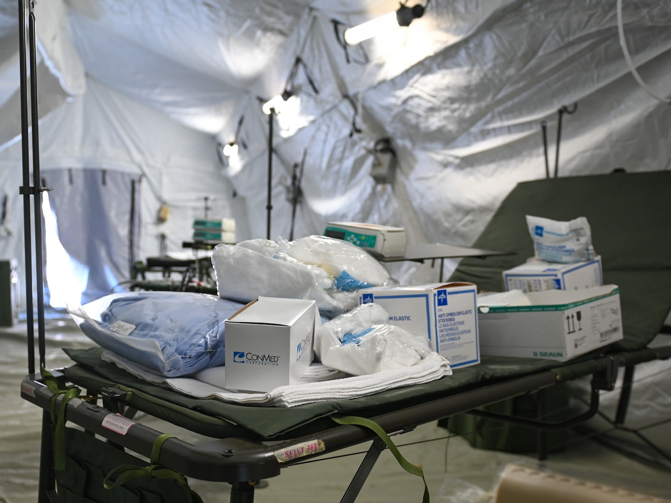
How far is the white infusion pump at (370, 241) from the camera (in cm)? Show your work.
Edges: (323, 233), (406, 244)
Actual size ≈ 20.3 cm
Apparent size = √((406 - 323)² + (244 - 233)²) = 84 px
Focal length ≈ 570 px
Distance = focal length × actual size / apparent size = 570 × 20.3 / 84 = 137.8 cm
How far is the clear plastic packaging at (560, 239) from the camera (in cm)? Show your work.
Edges: (532, 239), (591, 239)
Actual size ≈ 16.9 cm
Apparent size = 591 - 532 = 59 px
Distance = focal length × actual size / apparent size = 570 × 16.9 / 59 = 163.3 cm
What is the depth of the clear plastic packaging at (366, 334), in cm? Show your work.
Edges: (320, 359), (427, 339)
Actual size ≈ 18.8 cm
Apparent size = √((427 - 320)² + (359 - 339)²) = 109 px
Distance = focal length × actual size / apparent size = 570 × 18.8 / 109 = 98.3 cm
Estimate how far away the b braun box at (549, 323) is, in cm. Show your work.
Edges: (478, 329), (622, 321)
Actual size ≈ 32.5 cm
Apparent size = √((622 - 478)² + (329 - 321)²) = 144 px
Distance = focal length × actual size / apparent size = 570 × 32.5 / 144 = 128.6 cm
